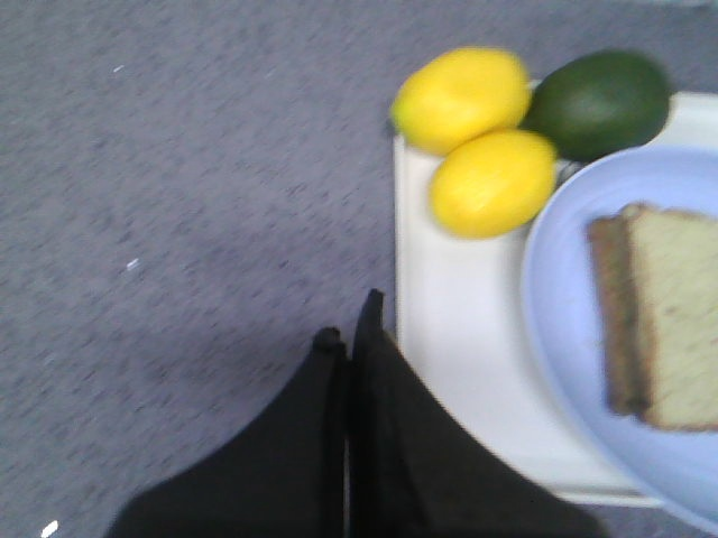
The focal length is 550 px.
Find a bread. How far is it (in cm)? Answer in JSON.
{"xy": [654, 257], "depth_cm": 27.5}
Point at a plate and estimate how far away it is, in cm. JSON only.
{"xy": [671, 465], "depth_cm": 29.4}
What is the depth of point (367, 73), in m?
0.384
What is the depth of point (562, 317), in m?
0.329
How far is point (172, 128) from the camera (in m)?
0.360
